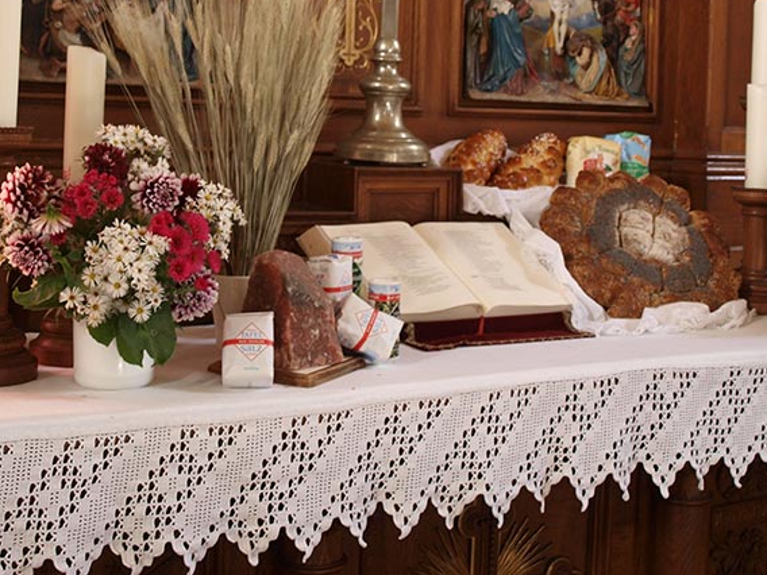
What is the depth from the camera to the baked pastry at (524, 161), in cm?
412.9
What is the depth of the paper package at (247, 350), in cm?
260.7
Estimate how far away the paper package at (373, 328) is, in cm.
285.5
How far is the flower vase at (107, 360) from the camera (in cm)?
256.2
